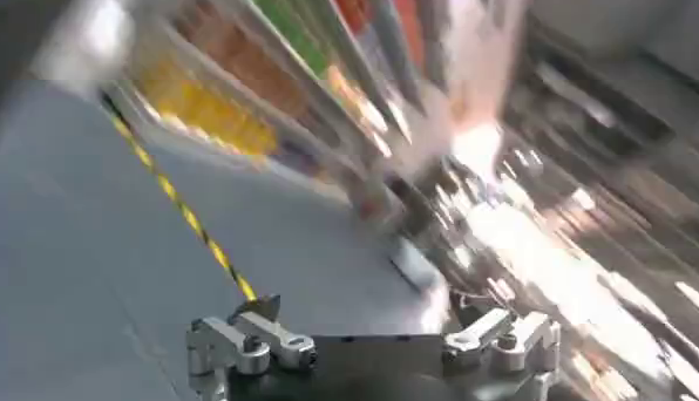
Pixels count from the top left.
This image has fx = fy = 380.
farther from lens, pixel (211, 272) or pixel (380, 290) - Pixel (380, 290)
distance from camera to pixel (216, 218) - 1.55 m
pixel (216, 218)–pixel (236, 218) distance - 0.15 m
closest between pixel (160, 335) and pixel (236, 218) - Pixel (160, 335)
